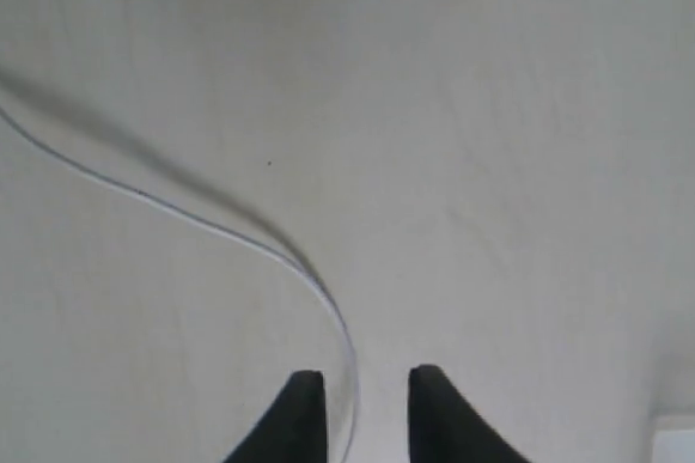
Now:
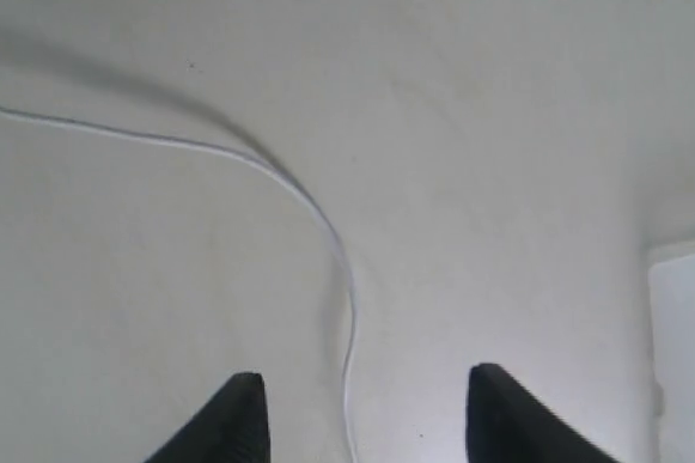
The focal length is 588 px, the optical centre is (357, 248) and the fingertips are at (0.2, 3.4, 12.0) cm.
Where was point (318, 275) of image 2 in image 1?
[331, 380]
